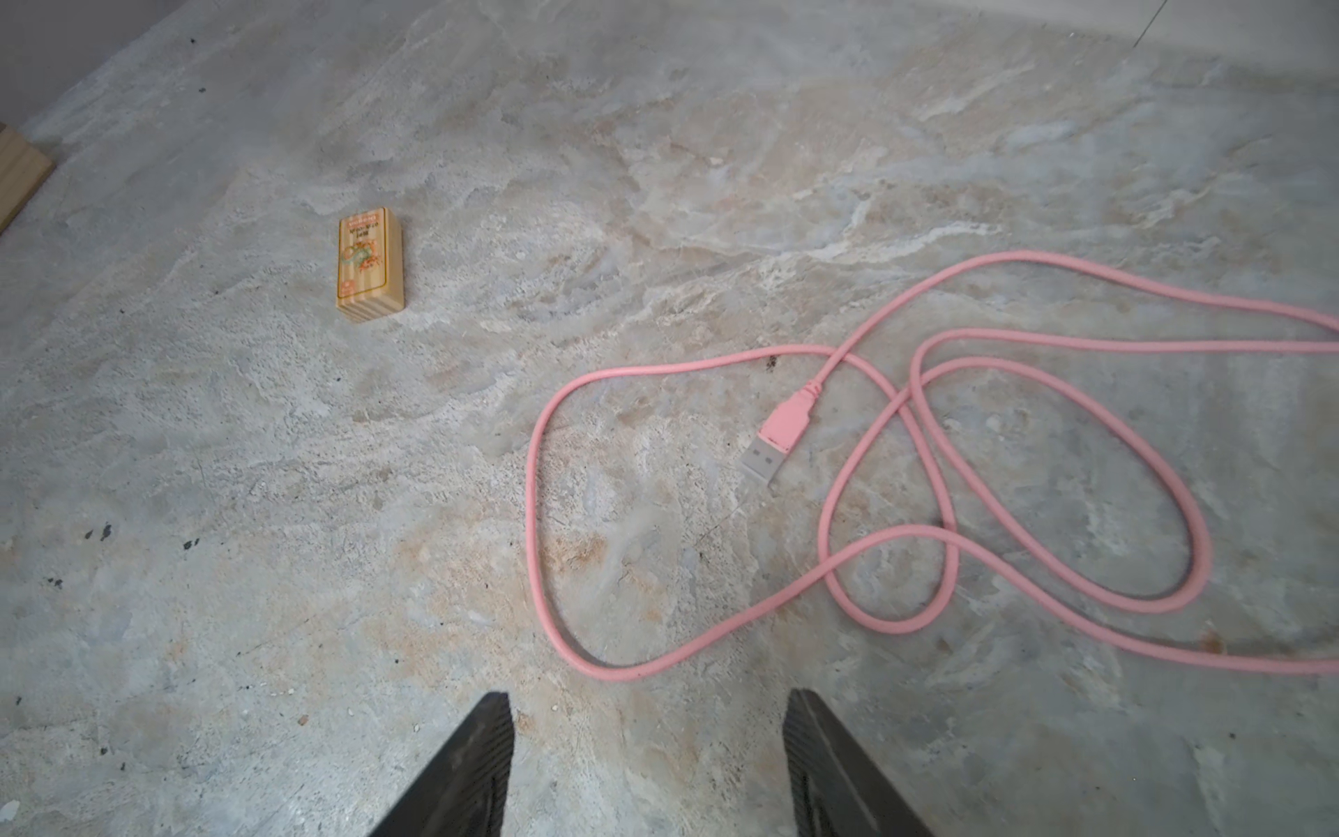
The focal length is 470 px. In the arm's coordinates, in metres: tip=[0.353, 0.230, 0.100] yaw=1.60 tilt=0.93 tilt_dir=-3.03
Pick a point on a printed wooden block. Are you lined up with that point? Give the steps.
Printed wooden block: pixel (370, 264)
Spot straight below the gripper: (666, 711)
Error right in the picture ~ -0.150 m
Error up in the picture ~ 0.196 m
Picture right, in the arm's axes = (cos(yaw), sin(yaw)) = (cos(1.60), sin(1.60)) = (-0.029, 1.000)
Picture up, in the arm's axes = (-sin(yaw), cos(yaw)) = (-1.000, -0.029)
Move = error right * picture right + error up * picture up = -0.150 * (-0.029, 1.000) + 0.196 * (-1.000, -0.029) = (-0.192, -0.156) m
New position = tip + move = (0.353, 0.230) + (-0.192, -0.156) = (0.161, 0.074) m
Distance to move = sqrt((-0.192)**2 + (-0.156)**2) = 0.247 m
Lined up (within 0.02 m)? 0.247 >= 0.02, so no
